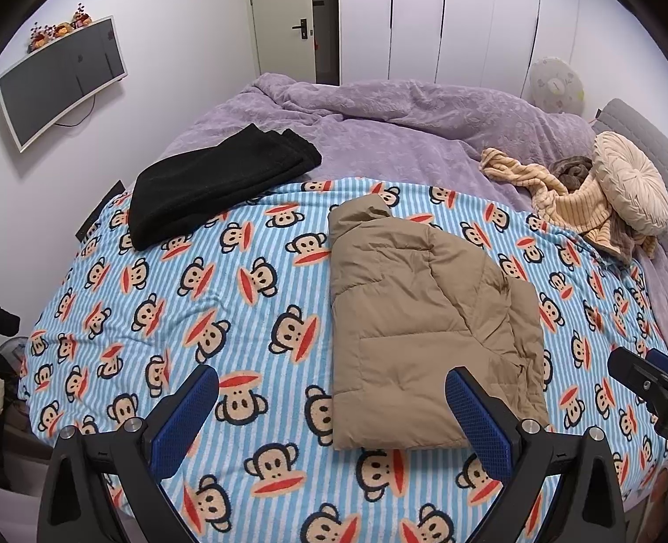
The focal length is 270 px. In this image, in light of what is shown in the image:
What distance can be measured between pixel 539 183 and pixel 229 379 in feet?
2.916

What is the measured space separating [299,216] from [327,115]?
20.57 inches

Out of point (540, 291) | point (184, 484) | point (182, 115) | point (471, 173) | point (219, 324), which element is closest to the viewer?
point (184, 484)

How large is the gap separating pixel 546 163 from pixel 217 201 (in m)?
1.027

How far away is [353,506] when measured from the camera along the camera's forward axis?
0.237 meters

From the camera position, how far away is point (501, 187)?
665mm

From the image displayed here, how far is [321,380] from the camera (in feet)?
1.139

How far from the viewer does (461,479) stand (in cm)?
24.9

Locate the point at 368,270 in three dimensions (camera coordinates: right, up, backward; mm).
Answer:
(43, 2, -339)

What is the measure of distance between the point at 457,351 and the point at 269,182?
503 millimetres

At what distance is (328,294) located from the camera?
430 millimetres

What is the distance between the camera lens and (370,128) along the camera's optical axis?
31.80 inches

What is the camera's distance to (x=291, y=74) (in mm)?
2110

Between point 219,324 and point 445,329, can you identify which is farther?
point 219,324

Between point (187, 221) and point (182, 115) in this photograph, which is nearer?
point (187, 221)

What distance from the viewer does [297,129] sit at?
0.763 metres

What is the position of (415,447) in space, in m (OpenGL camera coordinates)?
(0.085, -0.178, -0.225)

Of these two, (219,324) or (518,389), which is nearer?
(518,389)

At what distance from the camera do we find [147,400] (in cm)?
30.7

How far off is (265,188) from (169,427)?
1.860 feet

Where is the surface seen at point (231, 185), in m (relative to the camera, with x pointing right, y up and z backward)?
(-0.219, 0.188, -0.537)

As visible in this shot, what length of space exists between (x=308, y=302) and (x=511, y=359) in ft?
0.999

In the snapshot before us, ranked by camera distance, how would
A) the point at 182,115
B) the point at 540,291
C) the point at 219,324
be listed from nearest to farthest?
the point at 219,324 → the point at 540,291 → the point at 182,115
